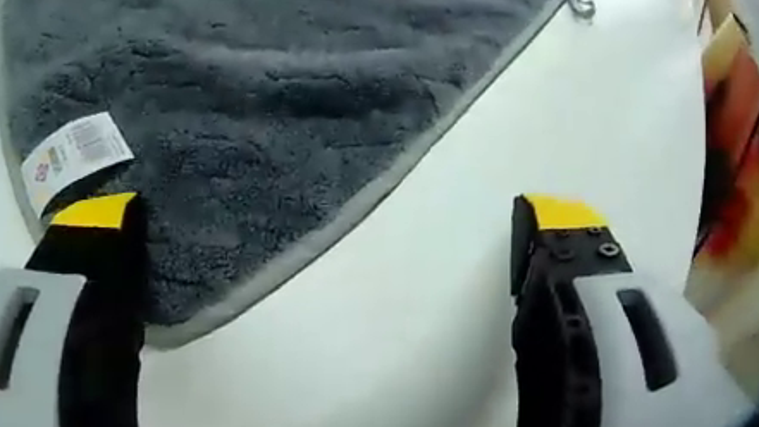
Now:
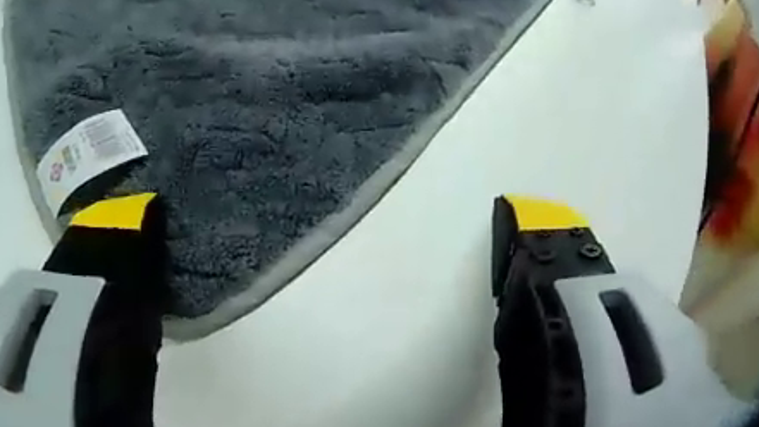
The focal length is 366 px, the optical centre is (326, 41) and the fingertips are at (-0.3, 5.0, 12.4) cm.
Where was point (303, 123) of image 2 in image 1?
[290, 135]
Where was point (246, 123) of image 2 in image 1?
[234, 132]
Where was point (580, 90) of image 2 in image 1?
[577, 112]
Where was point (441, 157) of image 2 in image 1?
[434, 170]
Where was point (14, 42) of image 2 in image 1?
[5, 41]
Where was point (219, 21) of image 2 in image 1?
[210, 30]
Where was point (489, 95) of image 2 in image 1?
[484, 111]
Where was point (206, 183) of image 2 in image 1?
[190, 189]
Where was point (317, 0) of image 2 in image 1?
[311, 14]
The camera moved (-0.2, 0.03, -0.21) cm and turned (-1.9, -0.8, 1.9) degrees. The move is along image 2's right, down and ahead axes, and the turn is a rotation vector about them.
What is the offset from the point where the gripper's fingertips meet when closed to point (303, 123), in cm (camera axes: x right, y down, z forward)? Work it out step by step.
Same point in image 1: (290, 135)
Lens distortion: small
Without the rotation = (290, 135) rotated by (1.9, 0.8, -1.9) degrees = (298, 123)
Parallax in x = 298 - 303 = -5 px, too small to triangulate
Depth by eye ≈ 15.0 cm
Right of the camera = (x - centre x) × depth / focal length = (303 - 326) × 15.0 / 366 = -0.9 cm
Down from the camera = (y - centre y) × depth / focal length = (123 - 41) × 15.0 / 366 = 3.4 cm
From the fingertips = (right, down, depth) - fingertips = (-0.9, 3.4, 15.0) - (-0.3, 5.0, 12.4) = (-0.6, -1.6, 2.6) cm
Would closing now pinch that exact spot? no
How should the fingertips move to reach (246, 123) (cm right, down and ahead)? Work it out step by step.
Same point in image 1: (234, 132)
Lens distortion: small
Without the rotation = (234, 132) rotated by (1.9, 0.8, -1.9) degrees = (243, 122)
Parallax in x = 243 - 246 = -3 px, too small to triangulate
Depth by eye ≈ 14.9 cm
Right of the camera ≈ -3.4 cm
Down from the camera ≈ 3.5 cm
From the fingertips = (right, down, depth) - fingertips = (-3.4, 3.5, 14.9) - (-0.3, 5.0, 12.4) = (-3.1, -1.5, 2.5) cm
Would closing now pinch that exact spot? no
